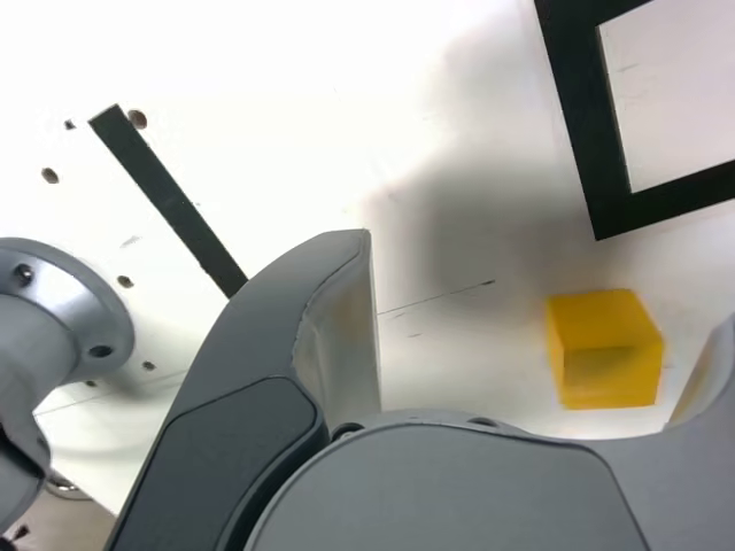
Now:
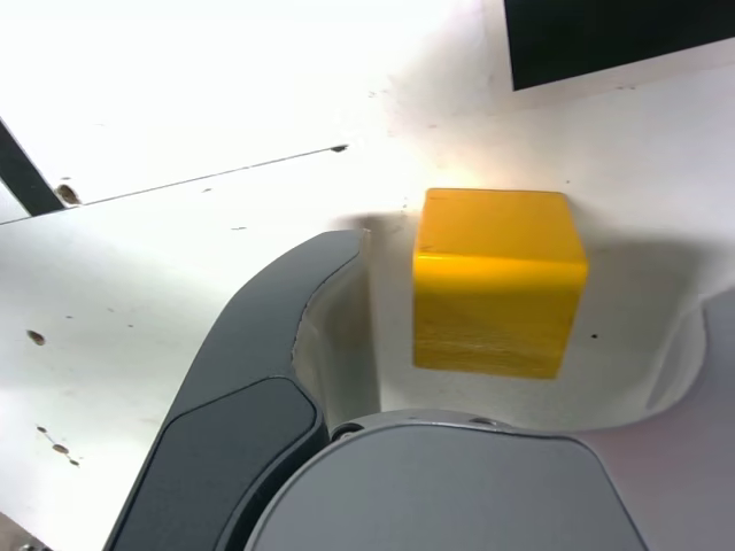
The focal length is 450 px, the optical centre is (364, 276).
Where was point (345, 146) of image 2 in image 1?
[492, 281]
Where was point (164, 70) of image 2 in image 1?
[377, 255]
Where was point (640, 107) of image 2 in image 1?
[674, 239]
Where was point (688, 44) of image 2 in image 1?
[696, 208]
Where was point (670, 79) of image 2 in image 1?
[689, 224]
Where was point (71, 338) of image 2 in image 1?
hidden
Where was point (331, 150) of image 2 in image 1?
[483, 285]
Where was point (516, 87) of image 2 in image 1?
[597, 239]
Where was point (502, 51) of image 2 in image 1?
[588, 223]
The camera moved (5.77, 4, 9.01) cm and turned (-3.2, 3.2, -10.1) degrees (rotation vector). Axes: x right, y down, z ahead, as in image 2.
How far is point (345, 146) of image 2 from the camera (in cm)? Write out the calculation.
Match in image 1: (492, 281)
Lens distortion: small
Without the rotation = (492, 281) rotated by (3.2, -3.2, 10.1) degrees = (465, 276)
Parallax in y = 276 - 146 = 130 px
Pixels from centre = 276 - 276 = 0 px
Depth = (focal length × move down - pixels from centre × move ahead) / parallax = (450 × 4 - 0 × 9.01) / 130 = (1800 - 0) / 130 = 1800 / 130 = 13.8 cm
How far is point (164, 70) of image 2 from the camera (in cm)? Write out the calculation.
Match in image 1: (377, 255)
Lens distortion: small
Without the rotation = (377, 255) rotated by (3.2, -3.2, 10.1) degrees = (358, 230)
Parallax in x = 358 - 164 = 194 px
Pixels from centre = 358 - 364 = -6 px
Depth = (focal length × move right - pixels from centre × move ahead) / parallax = (450 × 5.77 - (-6) × 9.01) / 194 = (2596.5 - (-54.06)) / 194 = 2650.56 / 194 = 13.7 cm
